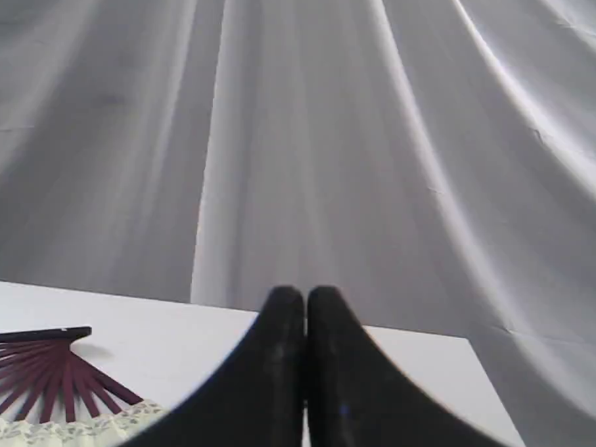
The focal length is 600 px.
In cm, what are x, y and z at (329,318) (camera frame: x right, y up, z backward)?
(0.5, -1.6, -10.0)

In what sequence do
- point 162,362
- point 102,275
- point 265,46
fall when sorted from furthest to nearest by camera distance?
point 102,275 > point 265,46 > point 162,362

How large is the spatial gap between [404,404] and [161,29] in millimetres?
1384

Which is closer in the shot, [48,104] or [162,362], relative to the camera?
[162,362]

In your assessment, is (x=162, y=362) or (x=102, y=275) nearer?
(x=162, y=362)

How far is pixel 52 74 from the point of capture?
139.6 cm

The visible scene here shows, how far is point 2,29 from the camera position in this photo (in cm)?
138.7

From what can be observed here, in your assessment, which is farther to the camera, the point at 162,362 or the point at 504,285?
the point at 504,285

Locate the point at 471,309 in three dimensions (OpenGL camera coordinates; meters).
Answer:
(0.418, -0.205, -1.456)

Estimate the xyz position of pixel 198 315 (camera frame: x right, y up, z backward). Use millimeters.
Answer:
(-117, -107, -707)

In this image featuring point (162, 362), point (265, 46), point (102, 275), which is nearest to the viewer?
point (162, 362)

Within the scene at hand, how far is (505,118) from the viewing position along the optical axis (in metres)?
1.39

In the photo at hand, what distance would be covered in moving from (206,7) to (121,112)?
0.31 metres

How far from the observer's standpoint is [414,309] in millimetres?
1460

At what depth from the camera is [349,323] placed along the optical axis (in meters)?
0.10

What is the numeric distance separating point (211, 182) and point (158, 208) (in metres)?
0.14

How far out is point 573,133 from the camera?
140.5 cm

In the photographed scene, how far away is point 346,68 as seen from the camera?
4.428 feet

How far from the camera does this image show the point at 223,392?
0.08 m

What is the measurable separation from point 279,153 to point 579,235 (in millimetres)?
743

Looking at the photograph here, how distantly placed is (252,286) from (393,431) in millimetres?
1411

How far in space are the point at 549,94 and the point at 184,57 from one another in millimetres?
854

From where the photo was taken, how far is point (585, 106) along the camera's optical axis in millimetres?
1403
